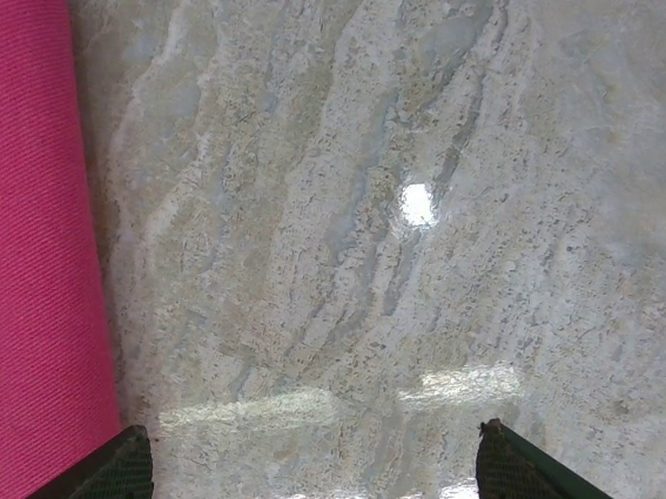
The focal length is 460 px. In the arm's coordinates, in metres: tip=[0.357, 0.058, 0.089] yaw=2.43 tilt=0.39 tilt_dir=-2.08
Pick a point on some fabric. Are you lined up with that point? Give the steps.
Fabric: at (21, 397)
Going straight down, the gripper lands at: (331, 358)
Error right in the picture ≈ -0.103 m
Error up in the picture ≈ -0.007 m
Picture right, in the arm's axes = (cos(yaw), sin(yaw)) = (cos(2.43), sin(2.43)) = (-0.757, 0.653)
Picture up, in the arm's axes = (-sin(yaw), cos(yaw)) = (-0.653, -0.757)
Move = error right × picture right + error up × picture up = -0.103 × (-0.757, 0.653) + (-0.007) × (-0.653, -0.757) = (0.083, -0.062) m
Target = tip + move = (0.357, 0.058) + (0.083, -0.062) = (0.440, -0.004) m
Distance to move = √(0.083² + (-0.062)²) = 0.104 m
Lined up (within 0.02 m)? 0.104 ≥ 0.02, so no
